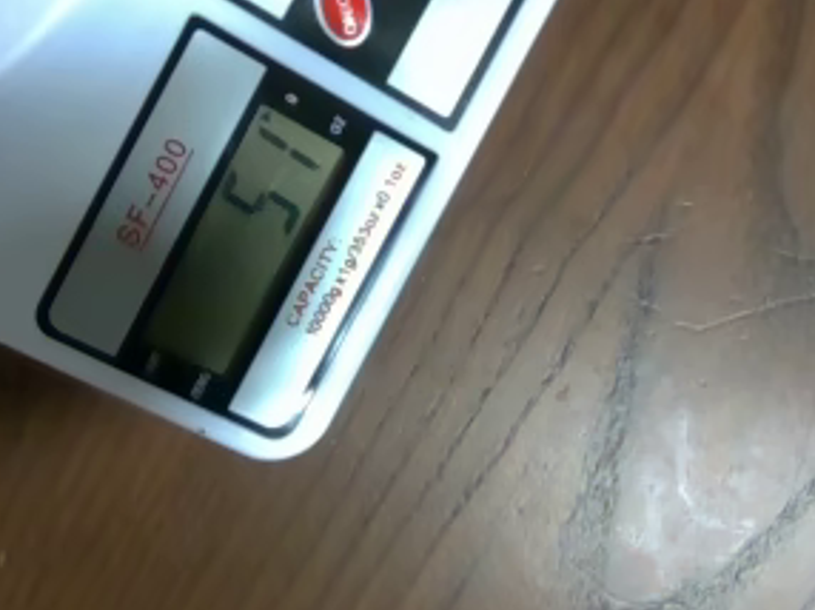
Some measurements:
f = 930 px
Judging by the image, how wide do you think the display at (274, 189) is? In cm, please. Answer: Approximately 2 cm.
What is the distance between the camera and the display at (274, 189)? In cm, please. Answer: 18 cm, roughly.
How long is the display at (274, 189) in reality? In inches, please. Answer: Probably 2 in.
